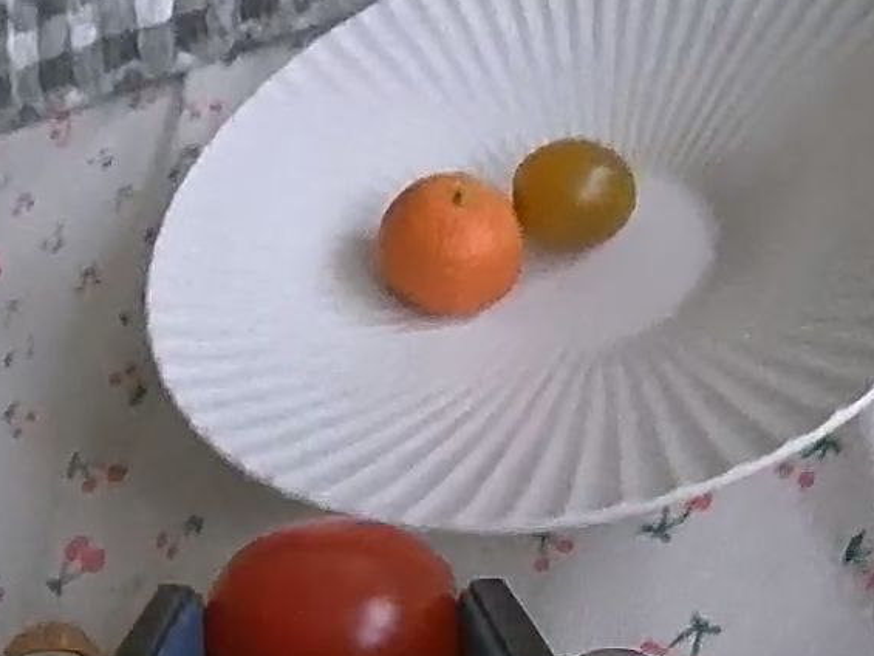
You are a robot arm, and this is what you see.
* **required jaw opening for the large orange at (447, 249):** 4cm
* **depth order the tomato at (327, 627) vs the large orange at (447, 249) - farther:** the large orange
